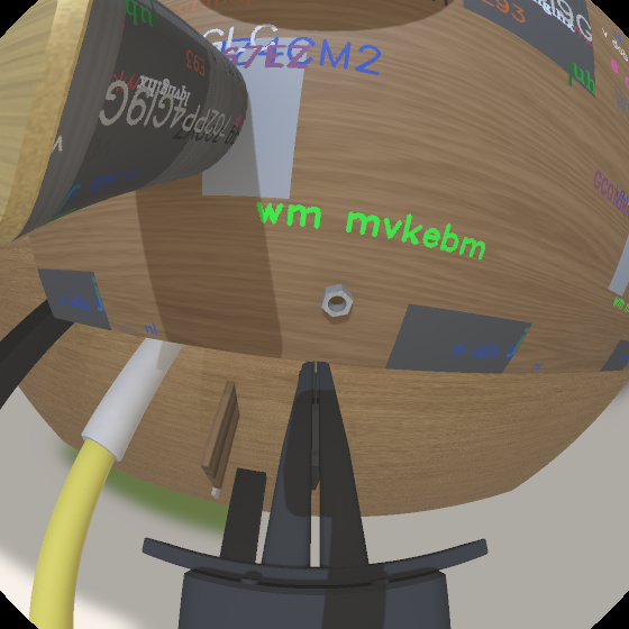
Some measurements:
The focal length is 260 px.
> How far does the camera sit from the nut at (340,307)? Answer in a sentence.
The range from the camera to the nut at (340,307) is 0.154 meters.
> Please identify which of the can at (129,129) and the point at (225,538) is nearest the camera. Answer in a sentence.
The can at (129,129) and the point at (225,538) differ in depth, and the closer of them is the can at (129,129).
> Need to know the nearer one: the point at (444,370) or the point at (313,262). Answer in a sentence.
Between the point at (444,370) and the point at (313,262), the one closer to the camera is the point at (313,262).
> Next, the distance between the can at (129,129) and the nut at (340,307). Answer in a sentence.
The segment joining the can at (129,129) and the nut at (340,307) has a length of 0.135 meters.
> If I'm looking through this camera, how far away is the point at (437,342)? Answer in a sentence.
The camera sees the point at (437,342) at a depth of 0.172 meters.
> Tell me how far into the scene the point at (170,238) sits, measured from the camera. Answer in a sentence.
The camera is separated from the point at (170,238) by 0.136 meters.
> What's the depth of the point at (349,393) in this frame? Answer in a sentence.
The camera sees the point at (349,393) at a depth of 1.427 meters.
